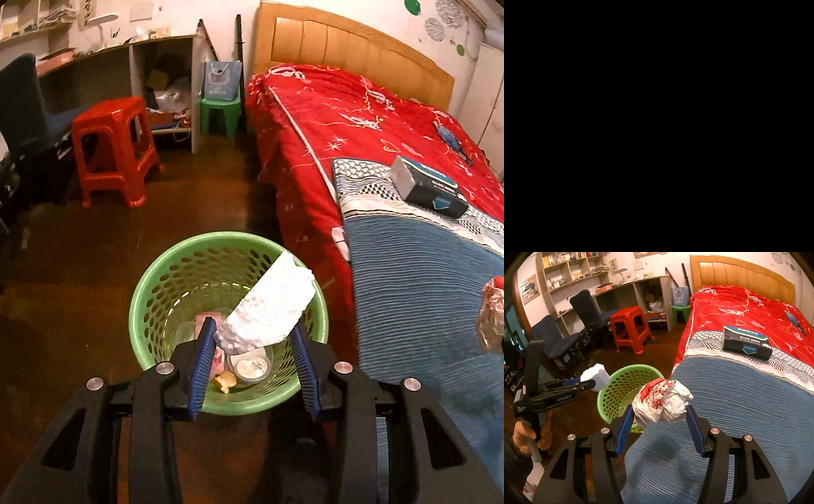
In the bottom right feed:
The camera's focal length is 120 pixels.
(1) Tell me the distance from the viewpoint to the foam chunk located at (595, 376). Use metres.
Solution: 0.218
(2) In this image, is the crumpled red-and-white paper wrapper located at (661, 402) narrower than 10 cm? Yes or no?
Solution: Yes
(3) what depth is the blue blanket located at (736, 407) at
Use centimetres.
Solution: 19.0
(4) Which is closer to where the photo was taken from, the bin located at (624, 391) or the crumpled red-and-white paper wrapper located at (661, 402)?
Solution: crumpled red-and-white paper wrapper
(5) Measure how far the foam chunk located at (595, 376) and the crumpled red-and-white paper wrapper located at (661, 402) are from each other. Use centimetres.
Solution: 17.6
